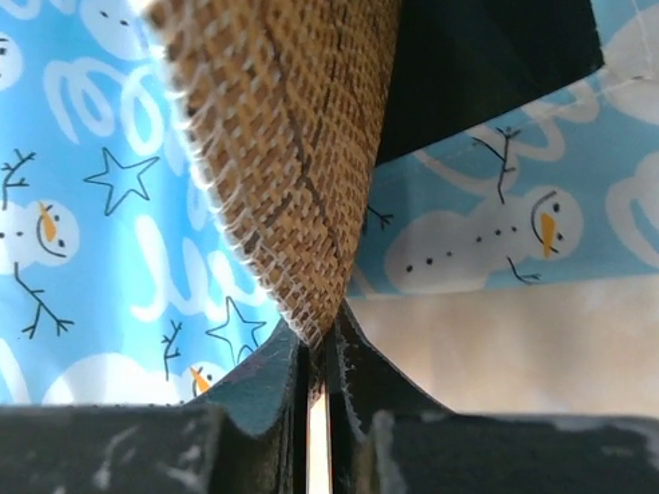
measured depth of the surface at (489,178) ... 6.9 in.
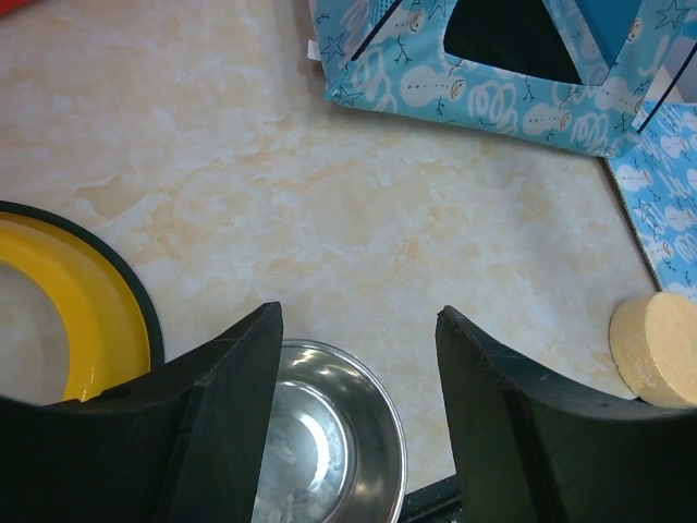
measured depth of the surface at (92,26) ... 12.9 in.
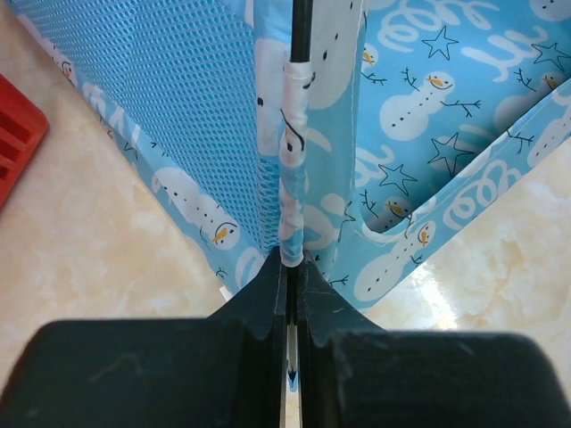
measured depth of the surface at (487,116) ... 9.5 in.
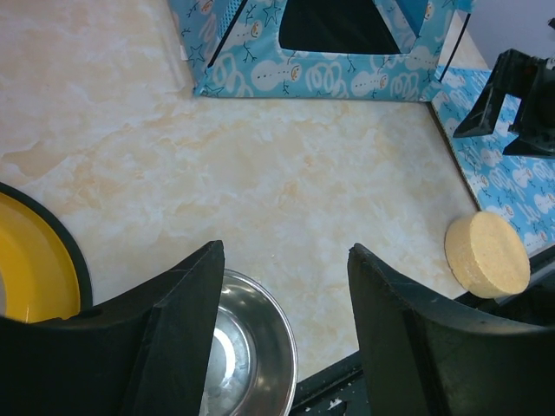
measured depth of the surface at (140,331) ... 2.6 in.
